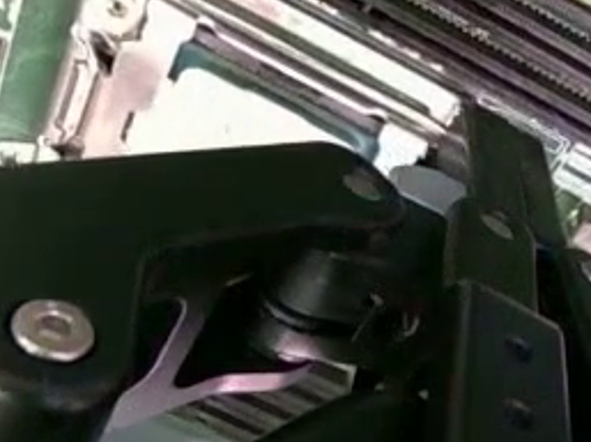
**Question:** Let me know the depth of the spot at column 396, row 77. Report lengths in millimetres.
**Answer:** Depth: 176 mm.

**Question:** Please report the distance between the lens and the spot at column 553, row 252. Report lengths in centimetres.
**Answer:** Estimated at 12.5 cm.

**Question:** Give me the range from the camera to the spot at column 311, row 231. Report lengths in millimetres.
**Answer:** 105 mm.

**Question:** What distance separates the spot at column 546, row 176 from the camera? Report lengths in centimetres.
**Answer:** 14.5 cm or so.

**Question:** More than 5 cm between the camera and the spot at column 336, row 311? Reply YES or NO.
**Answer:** YES.

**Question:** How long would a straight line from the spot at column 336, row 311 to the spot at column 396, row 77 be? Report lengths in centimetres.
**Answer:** About 7.6 cm, straight-line.

